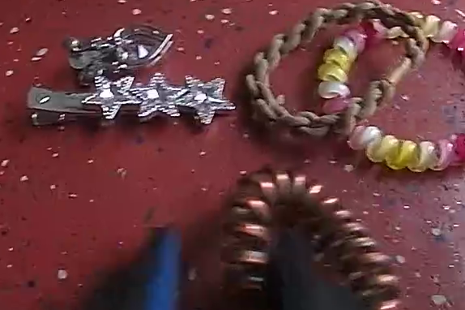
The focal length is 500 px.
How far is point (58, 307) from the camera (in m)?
0.126
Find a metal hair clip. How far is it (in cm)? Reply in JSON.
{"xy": [132, 49], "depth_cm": 16.7}
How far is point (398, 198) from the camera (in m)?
0.144
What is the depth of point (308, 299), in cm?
9.1
